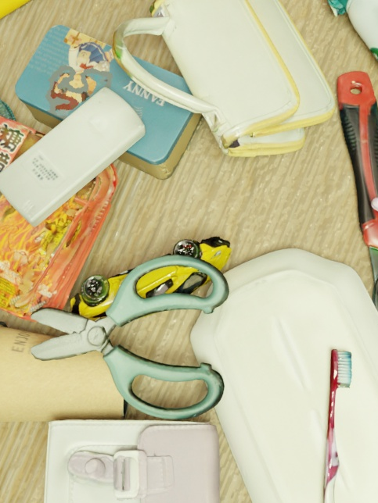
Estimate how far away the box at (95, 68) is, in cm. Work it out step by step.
Edges: (30, 60), (191, 137)
Actual size: about 17.0 cm
Apparent size = sqrt((191 - 30)^2 + (137 - 60)^2) = 178 px
Focal length: about 720 px
Distance = focal length * actual size / apparent size = 720 * 17.0 / 178 = 68.8 cm
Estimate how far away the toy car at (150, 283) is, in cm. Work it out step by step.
Edges: (68, 310), (230, 246)
Actual size: about 15.4 cm
Apparent size = sqrt((230 - 68)^2 + (310 - 246)^2) = 174 px
Distance = focal length * actual size / apparent size = 720 * 15.4 / 174 = 63.7 cm
